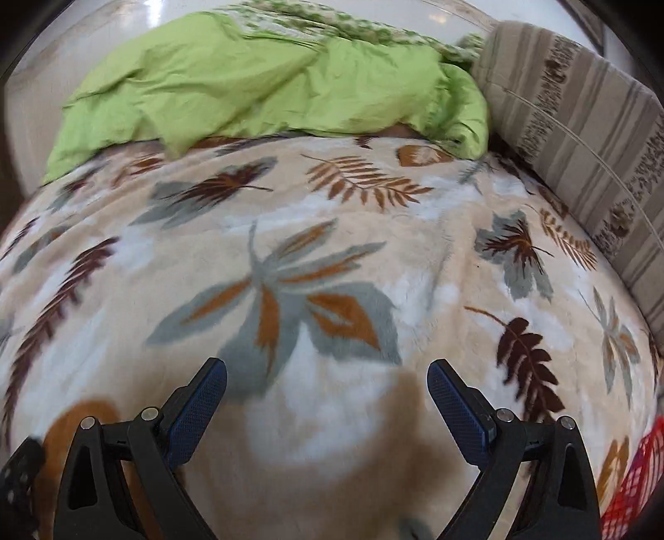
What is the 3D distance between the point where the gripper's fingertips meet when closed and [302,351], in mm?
16

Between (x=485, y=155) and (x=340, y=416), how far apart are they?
0.567m

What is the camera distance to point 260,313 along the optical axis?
0.150m

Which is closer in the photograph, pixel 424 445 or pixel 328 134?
pixel 424 445

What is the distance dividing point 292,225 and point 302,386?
0.134 meters

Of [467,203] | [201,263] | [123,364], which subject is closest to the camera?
[123,364]

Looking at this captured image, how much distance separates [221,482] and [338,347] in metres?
0.096

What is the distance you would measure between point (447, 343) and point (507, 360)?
0.157ft

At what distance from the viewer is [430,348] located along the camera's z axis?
0.455 feet

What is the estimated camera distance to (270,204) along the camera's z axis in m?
0.229

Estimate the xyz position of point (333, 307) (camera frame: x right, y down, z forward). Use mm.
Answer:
(3, 13, 157)

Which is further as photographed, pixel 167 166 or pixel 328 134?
pixel 328 134

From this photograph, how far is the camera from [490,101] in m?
0.383

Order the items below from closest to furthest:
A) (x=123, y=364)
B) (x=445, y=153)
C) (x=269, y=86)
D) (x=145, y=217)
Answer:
1. (x=123, y=364)
2. (x=145, y=217)
3. (x=269, y=86)
4. (x=445, y=153)

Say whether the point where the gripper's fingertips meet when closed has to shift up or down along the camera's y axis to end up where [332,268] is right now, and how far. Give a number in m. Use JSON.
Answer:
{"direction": "up", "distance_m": 0.049}

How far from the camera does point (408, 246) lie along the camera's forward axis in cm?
20.3

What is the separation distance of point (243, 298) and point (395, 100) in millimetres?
467

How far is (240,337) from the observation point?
0.138m

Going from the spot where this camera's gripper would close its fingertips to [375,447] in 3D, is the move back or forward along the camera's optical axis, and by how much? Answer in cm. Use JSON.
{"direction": "back", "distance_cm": 2.9}

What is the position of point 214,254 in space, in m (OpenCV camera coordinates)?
(-0.086, -0.024, 0.179)

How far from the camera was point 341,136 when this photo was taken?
408mm

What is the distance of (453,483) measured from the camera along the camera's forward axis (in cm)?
8.4

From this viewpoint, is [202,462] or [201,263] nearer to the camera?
[202,462]

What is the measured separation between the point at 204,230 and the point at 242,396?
147 millimetres

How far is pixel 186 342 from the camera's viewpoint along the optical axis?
131 mm

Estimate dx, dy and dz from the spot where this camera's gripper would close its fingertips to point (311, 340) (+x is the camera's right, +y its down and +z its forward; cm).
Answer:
(-1.0, -0.6, 1.2)

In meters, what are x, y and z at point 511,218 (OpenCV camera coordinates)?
(0.241, -0.089, 0.262)
